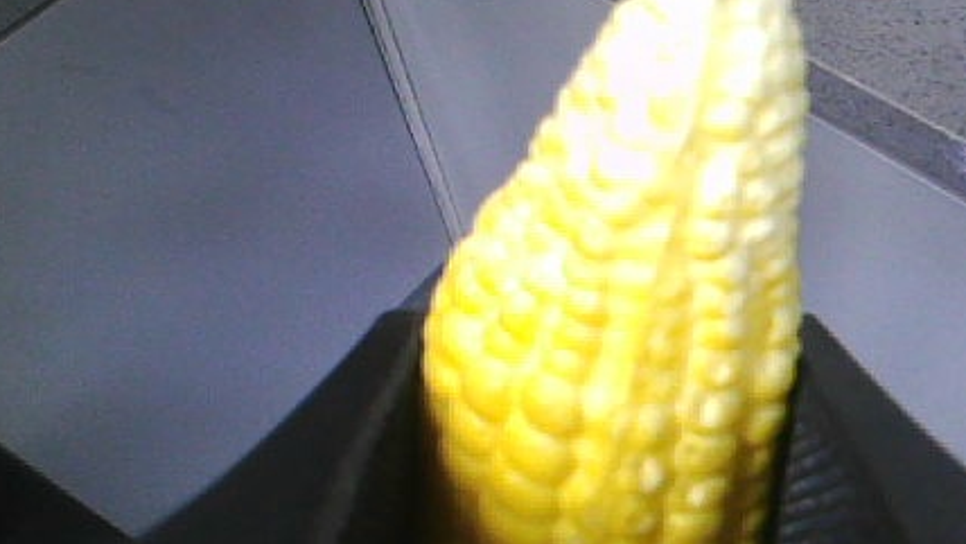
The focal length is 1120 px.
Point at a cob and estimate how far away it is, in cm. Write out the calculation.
Pixel: (610, 337)
Endpoints: (431, 308), (797, 345)
Size in the image = √((797 - 431)² + (345 - 308)²) = 368 px
Actual size ≈ 3.4 cm
Distance from the camera = focal length × actual size / size in the image = 1120 × 3.4 / 368 = 10.3 cm
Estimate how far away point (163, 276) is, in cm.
97.6
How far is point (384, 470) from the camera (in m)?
0.09
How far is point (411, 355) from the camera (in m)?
0.10
